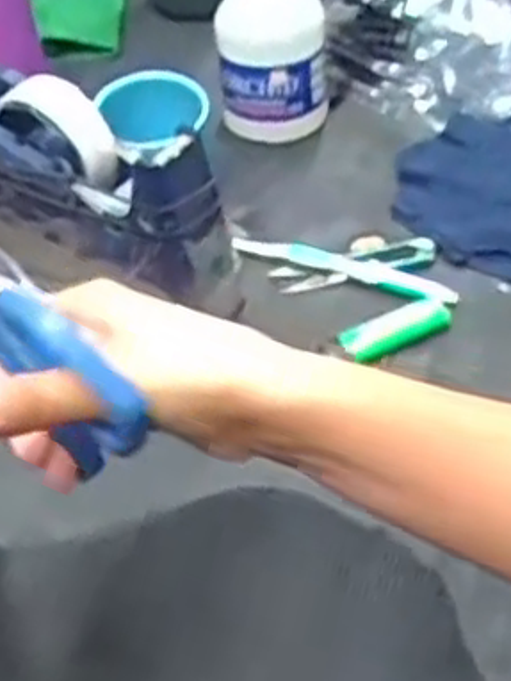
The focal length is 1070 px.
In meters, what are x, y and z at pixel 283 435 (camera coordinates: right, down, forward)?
(0.010, 0.034, 0.385)

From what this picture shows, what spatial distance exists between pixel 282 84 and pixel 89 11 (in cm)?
30.7

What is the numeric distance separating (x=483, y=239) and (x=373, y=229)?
0.241 feet

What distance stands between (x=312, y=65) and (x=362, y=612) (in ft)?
1.41

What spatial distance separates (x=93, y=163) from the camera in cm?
62.7

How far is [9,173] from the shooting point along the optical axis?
63.3cm

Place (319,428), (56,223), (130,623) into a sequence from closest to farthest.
(319,428) → (130,623) → (56,223)

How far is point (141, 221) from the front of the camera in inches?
23.36

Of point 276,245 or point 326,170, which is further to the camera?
point 326,170

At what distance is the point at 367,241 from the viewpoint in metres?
0.69

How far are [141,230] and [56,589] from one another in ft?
0.69

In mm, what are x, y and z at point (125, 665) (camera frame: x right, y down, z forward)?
(-55, 136, 453)

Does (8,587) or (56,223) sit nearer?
(8,587)

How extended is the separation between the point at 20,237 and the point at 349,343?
0.22 metres

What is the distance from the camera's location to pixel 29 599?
0.47 metres

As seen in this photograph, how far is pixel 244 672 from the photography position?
46.2 centimetres

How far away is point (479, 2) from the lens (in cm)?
84.6

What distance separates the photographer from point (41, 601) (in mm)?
473

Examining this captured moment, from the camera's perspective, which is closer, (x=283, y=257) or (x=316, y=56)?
(x=283, y=257)

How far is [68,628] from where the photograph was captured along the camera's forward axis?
1.508ft

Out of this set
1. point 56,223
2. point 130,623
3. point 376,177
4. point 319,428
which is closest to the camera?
point 319,428

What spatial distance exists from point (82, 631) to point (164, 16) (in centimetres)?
62.3

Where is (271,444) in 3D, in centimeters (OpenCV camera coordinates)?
(0.6, 3.7, 38.7)
